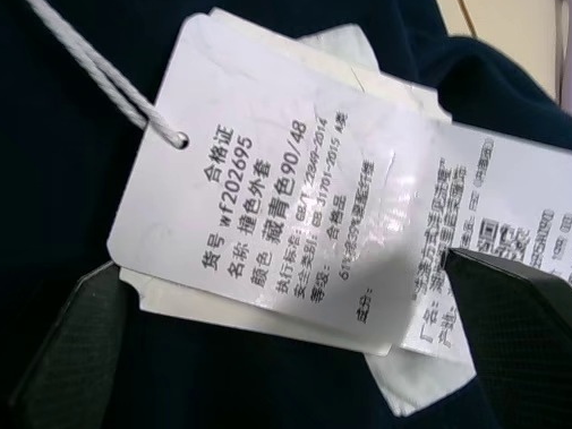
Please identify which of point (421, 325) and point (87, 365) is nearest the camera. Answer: point (87, 365)
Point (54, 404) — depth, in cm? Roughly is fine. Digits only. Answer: 6
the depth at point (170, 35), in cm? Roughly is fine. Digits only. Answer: 10
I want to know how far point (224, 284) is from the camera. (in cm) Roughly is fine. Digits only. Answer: 9
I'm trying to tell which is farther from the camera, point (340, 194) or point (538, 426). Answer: point (340, 194)
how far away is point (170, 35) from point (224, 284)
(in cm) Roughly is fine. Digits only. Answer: 6
